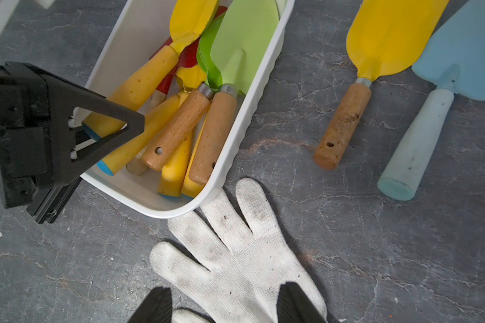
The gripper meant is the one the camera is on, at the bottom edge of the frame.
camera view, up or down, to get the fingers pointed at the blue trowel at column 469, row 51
up
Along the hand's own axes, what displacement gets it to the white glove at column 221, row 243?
0.2 in to the left; 3.4 in down; 4.9 in forward
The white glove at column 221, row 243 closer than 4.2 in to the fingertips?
no
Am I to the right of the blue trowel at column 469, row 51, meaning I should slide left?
no
